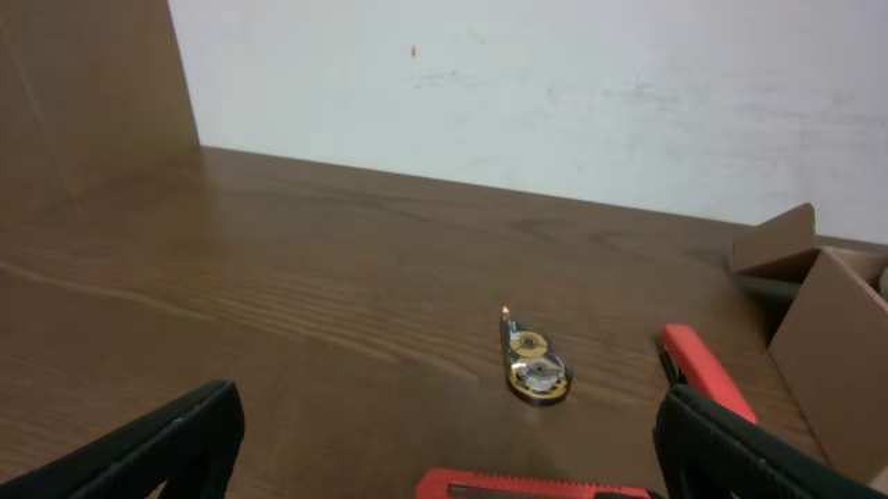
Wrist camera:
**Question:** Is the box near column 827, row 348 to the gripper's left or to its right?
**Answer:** Right.

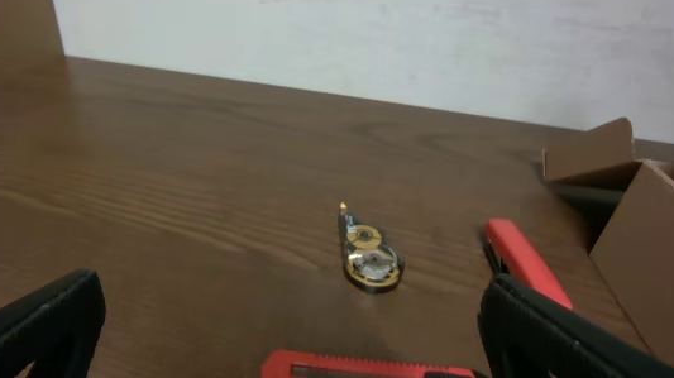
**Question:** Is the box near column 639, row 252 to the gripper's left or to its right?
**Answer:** Right.

